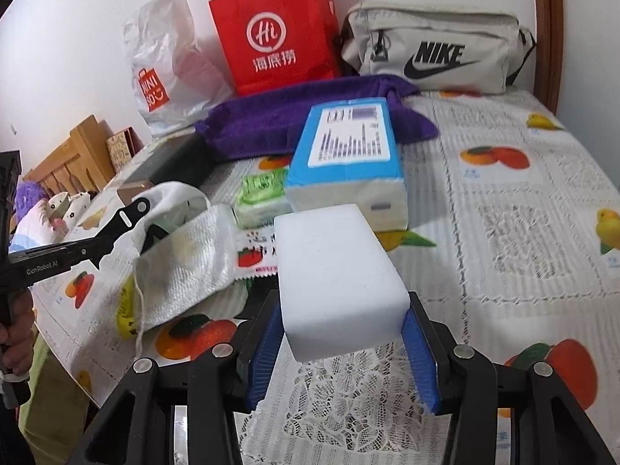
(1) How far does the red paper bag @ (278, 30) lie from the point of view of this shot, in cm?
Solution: 42.8 cm
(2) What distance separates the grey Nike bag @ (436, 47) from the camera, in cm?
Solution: 39.5 cm
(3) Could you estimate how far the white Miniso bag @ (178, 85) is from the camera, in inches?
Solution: 17.7 in
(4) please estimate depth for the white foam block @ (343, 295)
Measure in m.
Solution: 0.104 m
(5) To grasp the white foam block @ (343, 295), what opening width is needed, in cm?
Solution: 4.9 cm
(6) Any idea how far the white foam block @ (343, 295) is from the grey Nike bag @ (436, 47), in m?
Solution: 0.478 m
